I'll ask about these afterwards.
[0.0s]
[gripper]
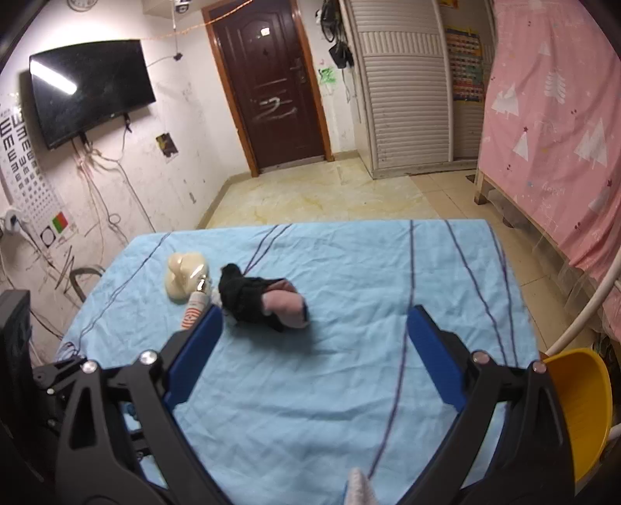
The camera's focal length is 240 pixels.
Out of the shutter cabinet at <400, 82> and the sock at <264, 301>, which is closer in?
The sock is closer to the camera.

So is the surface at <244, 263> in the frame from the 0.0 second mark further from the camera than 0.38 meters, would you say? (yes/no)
no

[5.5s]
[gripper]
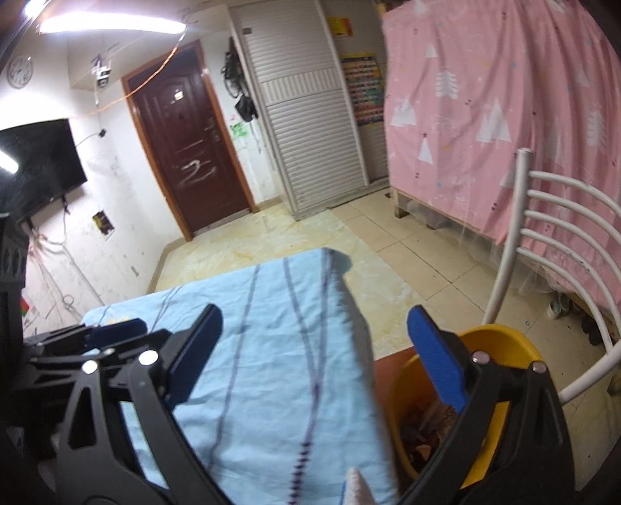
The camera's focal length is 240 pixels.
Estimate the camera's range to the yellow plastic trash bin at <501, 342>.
0.25 meters.

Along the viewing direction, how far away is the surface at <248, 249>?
I'd say 1.95 meters.

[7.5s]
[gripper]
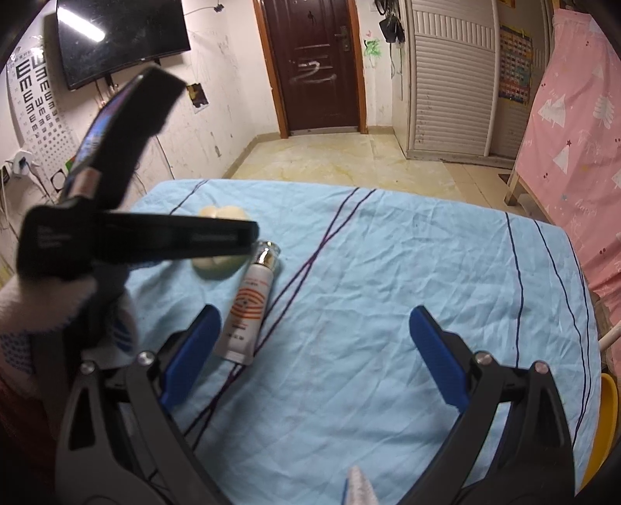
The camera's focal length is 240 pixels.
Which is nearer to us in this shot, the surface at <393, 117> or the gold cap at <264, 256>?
The gold cap at <264, 256> is the nearer one.

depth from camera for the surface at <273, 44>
Close to 1.66 meters.

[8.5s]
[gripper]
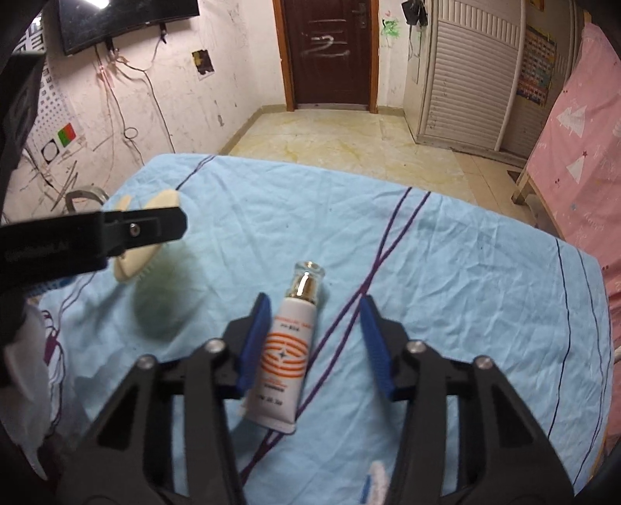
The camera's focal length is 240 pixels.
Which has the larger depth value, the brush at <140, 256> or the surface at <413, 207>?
The surface at <413, 207> is more distant.

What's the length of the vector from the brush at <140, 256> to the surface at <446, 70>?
Straight line: 1.86 meters.

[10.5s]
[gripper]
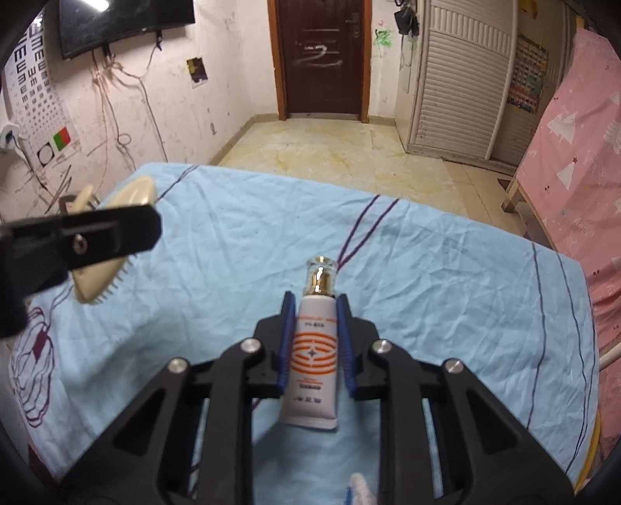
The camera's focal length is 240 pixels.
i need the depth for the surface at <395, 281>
0.14 meters from the camera.

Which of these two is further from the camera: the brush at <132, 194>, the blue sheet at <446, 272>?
The blue sheet, by depth.

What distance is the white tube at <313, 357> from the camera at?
The camera is 0.10 meters from the white tube at <313, 357>.

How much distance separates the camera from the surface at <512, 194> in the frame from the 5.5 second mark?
The surface at <512, 194> in the frame from the 5.5 second mark sits about 0.75 meters away.

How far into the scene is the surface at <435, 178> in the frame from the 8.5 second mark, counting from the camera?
About 1.38 meters.

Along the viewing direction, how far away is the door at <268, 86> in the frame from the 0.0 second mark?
Somewhere near 1.95 meters.

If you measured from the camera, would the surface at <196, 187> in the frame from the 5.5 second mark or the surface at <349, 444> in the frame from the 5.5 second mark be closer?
The surface at <349, 444> in the frame from the 5.5 second mark is in front.

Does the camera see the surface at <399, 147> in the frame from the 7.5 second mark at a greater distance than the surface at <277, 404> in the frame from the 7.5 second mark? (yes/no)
yes

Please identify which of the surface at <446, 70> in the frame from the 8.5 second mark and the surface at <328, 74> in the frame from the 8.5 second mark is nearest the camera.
The surface at <446, 70> in the frame from the 8.5 second mark.

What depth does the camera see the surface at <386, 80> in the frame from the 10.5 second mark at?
The surface at <386, 80> in the frame from the 10.5 second mark sits about 1.77 meters away.

